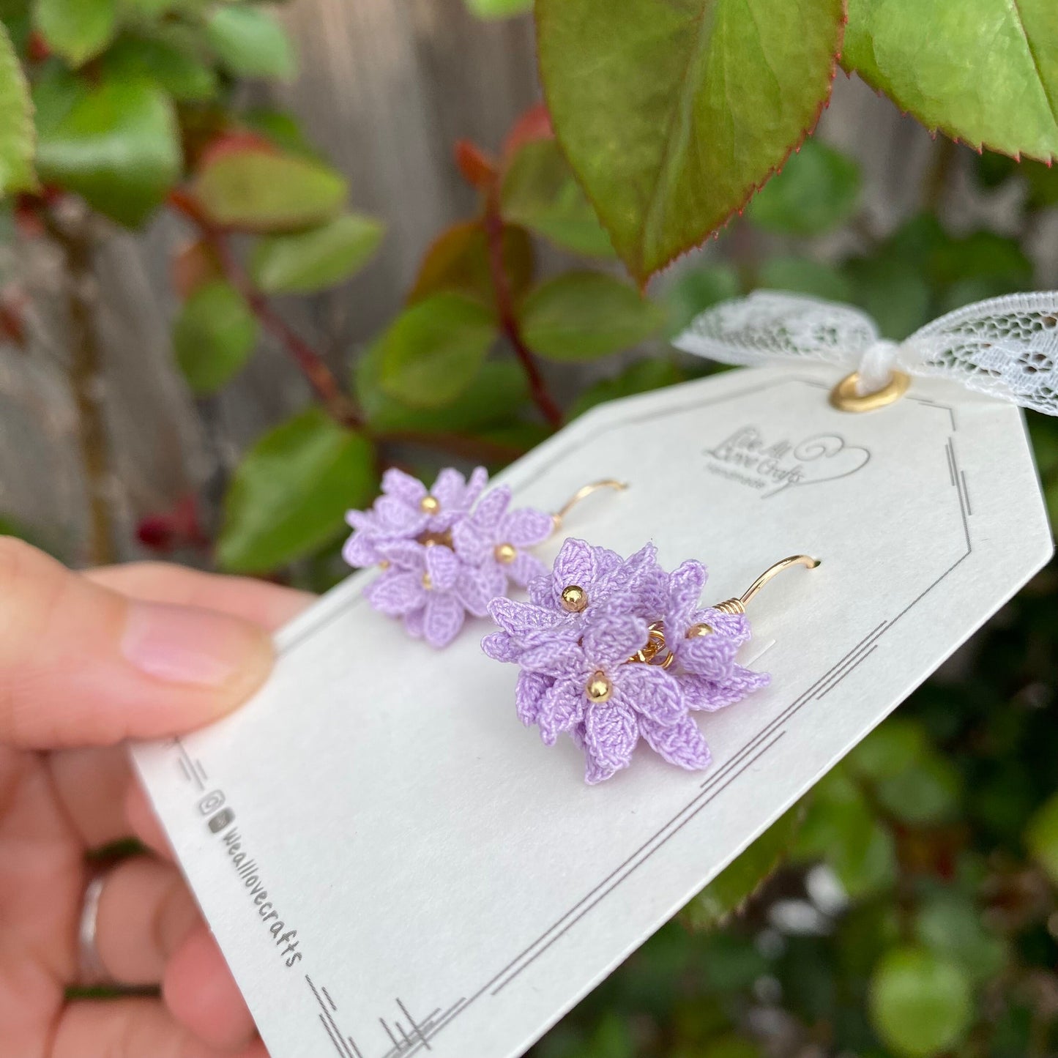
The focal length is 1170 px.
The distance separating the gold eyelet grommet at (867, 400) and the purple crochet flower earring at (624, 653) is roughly 3.9 centimetres.
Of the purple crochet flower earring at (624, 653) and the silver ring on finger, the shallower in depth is the purple crochet flower earring.
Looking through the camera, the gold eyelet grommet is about 11.8 centimetres away.
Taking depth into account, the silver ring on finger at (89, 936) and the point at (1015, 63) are 14.9 centimetres apart.
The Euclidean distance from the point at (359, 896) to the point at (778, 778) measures 3.9 centimetres.
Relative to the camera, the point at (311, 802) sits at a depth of 11.3 centimetres.
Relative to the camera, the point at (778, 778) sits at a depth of 9.7 centimetres.
